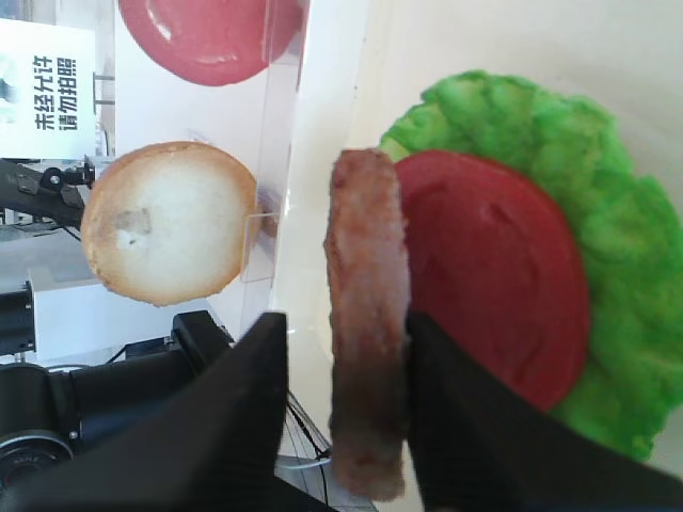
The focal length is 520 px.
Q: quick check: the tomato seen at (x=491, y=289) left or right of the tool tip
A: right
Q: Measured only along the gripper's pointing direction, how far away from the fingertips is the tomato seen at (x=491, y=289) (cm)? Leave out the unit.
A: 2.3
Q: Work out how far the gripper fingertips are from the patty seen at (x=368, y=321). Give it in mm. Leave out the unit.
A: 13
